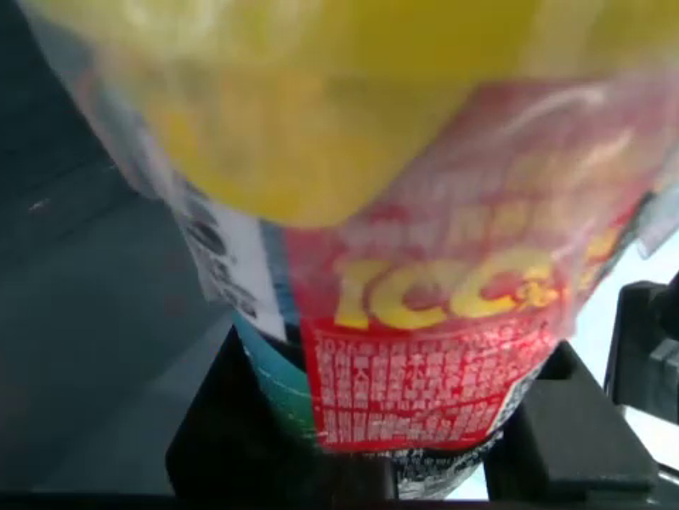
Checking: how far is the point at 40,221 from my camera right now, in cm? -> 34.3 centimeters
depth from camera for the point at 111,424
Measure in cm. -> 27.3 centimeters
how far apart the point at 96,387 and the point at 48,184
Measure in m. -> 0.155 meters
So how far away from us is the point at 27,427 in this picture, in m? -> 0.261 meters
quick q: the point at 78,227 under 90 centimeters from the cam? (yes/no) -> yes
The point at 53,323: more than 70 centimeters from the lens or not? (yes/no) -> no
